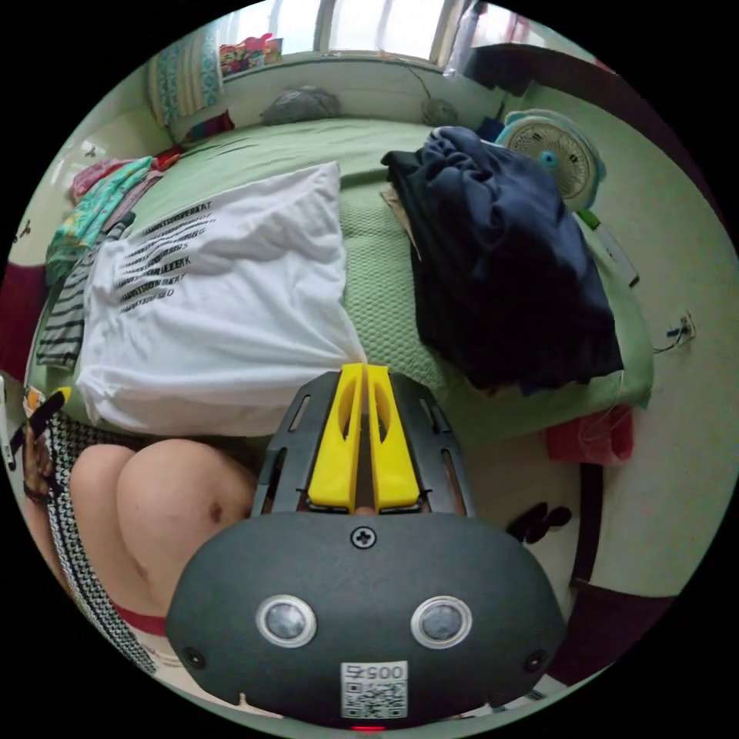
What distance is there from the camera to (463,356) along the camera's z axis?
0.159 meters

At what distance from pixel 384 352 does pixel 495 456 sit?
2.346 feet

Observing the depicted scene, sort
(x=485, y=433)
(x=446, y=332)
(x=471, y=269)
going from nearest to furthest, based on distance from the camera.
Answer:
(x=471, y=269), (x=446, y=332), (x=485, y=433)

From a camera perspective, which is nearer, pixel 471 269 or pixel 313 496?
pixel 313 496

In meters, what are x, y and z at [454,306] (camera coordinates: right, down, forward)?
(0.068, -0.052, 0.157)

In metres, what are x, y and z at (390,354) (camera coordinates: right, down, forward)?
(0.022, -0.018, 0.206)

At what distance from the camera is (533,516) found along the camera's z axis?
1.908 feet

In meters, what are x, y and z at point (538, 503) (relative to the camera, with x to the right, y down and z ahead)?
(0.690, 0.531, 0.611)

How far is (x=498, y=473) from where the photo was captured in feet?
2.126

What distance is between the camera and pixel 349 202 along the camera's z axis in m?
0.278

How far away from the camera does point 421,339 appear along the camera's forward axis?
0.209m

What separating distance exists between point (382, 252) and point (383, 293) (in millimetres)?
72

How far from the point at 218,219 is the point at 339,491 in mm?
402

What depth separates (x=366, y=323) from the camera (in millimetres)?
212

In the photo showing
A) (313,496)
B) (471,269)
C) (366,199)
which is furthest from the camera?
(366,199)

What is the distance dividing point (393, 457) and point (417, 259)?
0.232 metres

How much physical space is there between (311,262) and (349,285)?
0.187 feet

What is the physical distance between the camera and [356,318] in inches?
8.42

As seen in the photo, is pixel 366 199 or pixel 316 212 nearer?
pixel 316 212

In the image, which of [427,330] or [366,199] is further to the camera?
[366,199]

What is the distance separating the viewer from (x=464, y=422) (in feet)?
0.724

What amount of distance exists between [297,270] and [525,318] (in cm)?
22.9

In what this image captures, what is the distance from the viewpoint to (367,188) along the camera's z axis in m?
0.294
